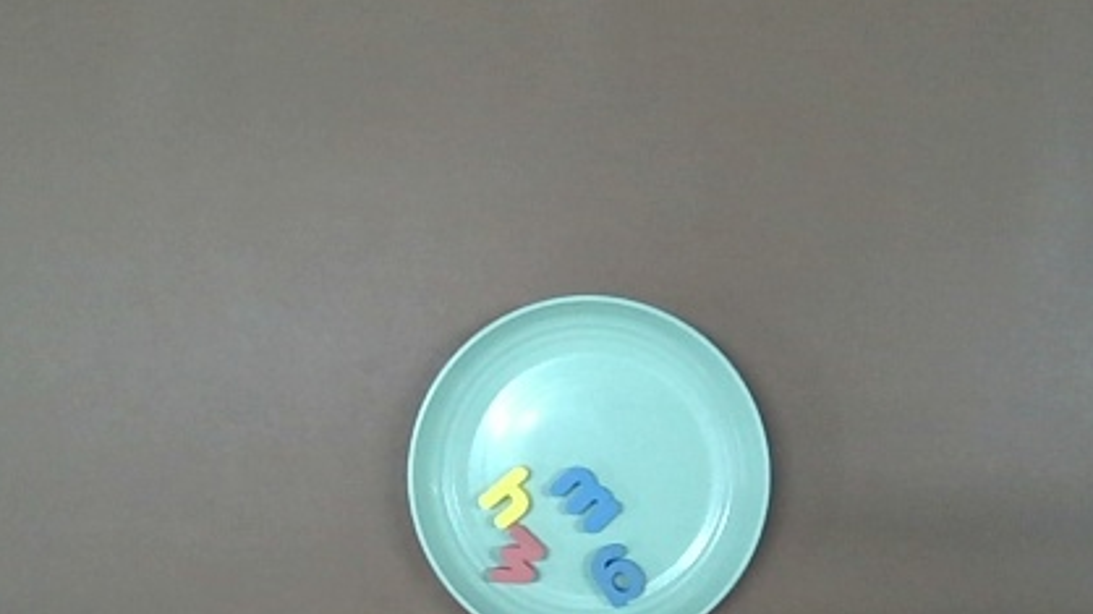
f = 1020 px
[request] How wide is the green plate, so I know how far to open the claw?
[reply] 0.202 m
